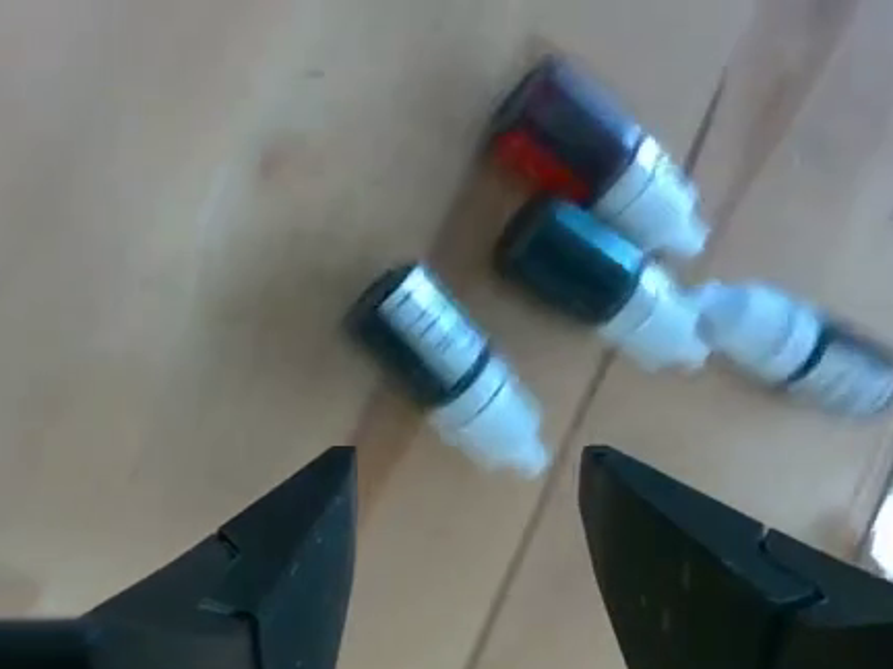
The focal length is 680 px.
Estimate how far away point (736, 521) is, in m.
0.076
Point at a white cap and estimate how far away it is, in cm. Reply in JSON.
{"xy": [486, 422], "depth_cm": 12.8}
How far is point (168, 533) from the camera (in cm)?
13.1
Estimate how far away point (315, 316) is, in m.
0.132
